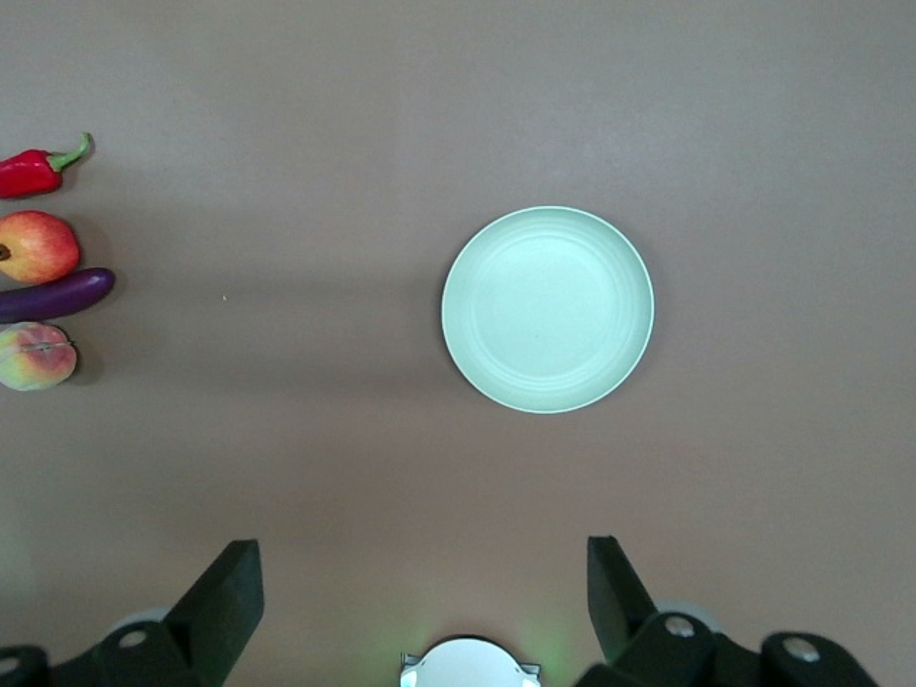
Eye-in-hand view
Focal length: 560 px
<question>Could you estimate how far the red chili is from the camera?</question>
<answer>Around 0.583 m</answer>
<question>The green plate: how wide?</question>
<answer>Around 0.224 m</answer>
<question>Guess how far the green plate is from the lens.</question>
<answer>Around 0.603 m</answer>
